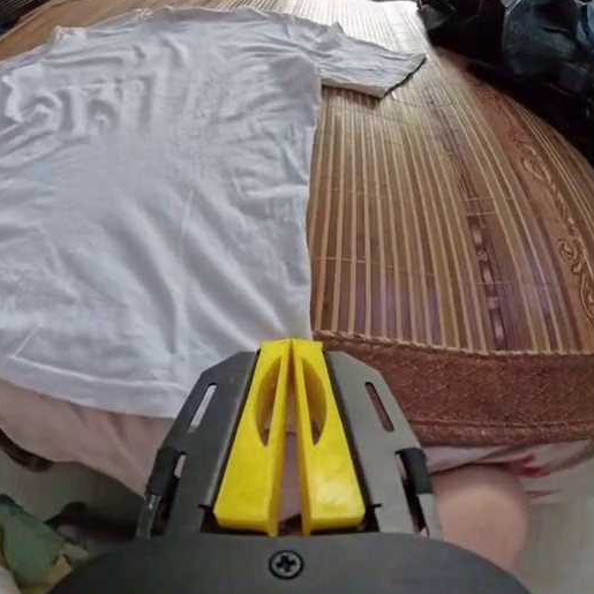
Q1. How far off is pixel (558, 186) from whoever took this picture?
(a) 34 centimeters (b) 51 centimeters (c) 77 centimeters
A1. a

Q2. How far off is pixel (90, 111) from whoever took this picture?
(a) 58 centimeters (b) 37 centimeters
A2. b

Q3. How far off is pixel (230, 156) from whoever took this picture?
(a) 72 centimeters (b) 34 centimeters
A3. b

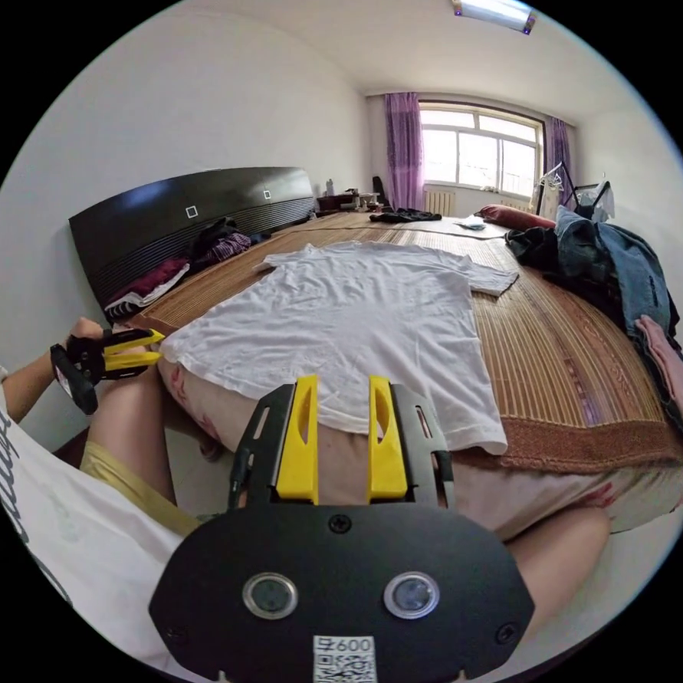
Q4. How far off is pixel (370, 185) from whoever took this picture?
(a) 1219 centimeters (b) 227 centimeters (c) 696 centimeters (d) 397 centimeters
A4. d

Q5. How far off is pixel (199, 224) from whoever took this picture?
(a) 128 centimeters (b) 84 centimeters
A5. a

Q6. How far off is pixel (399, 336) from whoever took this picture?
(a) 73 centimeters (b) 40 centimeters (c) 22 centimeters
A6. b

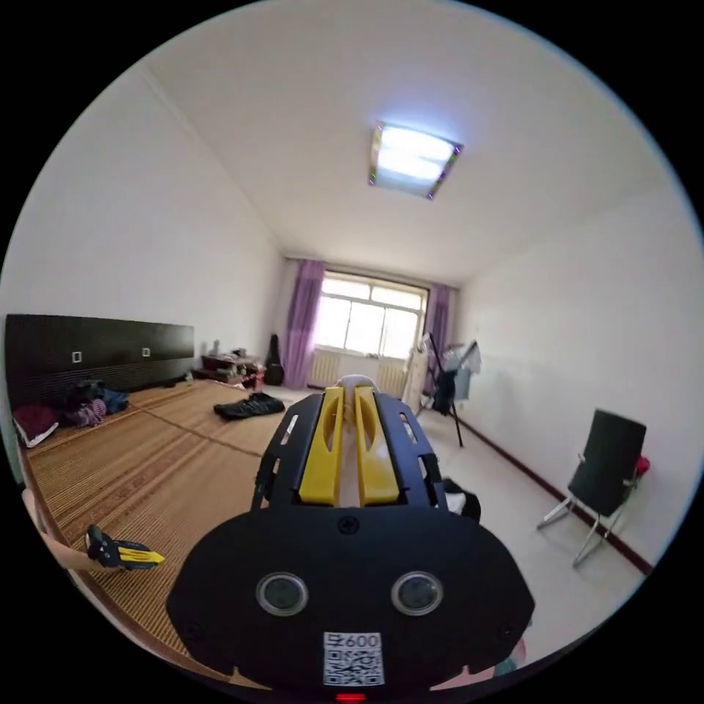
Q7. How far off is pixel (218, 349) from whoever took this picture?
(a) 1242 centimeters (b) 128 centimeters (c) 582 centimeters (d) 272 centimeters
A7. d

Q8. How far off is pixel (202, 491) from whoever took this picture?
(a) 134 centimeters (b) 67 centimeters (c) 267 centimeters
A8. b

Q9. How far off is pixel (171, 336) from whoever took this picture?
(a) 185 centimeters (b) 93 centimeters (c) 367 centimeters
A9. a

